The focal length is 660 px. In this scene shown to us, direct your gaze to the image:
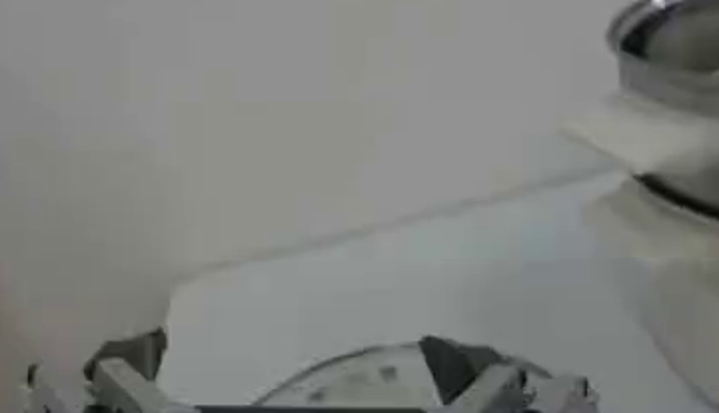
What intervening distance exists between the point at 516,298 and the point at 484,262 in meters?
0.07

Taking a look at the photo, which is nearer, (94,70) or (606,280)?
(606,280)

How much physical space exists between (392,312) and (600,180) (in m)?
0.27

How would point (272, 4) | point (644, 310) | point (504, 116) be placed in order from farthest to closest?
point (504, 116)
point (272, 4)
point (644, 310)

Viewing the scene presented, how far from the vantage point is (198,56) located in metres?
0.66

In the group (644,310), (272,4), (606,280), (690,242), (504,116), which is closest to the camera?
(690,242)

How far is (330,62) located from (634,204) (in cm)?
35.4

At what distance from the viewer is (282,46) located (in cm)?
65.9

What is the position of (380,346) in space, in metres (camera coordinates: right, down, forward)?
(0.015, 0.115, 0.556)

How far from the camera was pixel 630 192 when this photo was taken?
1.353ft

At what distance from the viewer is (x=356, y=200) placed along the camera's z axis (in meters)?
0.73

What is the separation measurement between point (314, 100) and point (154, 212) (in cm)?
22.4

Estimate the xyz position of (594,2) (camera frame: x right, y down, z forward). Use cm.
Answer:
(22.0, -19.5, 65.8)

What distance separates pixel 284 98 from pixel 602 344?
14.63 inches

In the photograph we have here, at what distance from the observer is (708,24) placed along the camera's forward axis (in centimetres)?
47.6

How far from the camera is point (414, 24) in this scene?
0.66 meters

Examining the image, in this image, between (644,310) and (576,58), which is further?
(576,58)

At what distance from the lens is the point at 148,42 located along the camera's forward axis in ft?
2.13

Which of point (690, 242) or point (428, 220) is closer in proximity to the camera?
point (690, 242)

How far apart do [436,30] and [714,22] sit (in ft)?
0.82

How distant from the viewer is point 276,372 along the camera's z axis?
0.56 meters

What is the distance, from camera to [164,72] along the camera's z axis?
26.10 inches

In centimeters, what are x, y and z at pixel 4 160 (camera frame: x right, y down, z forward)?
(-40.0, -5.1, 69.4)
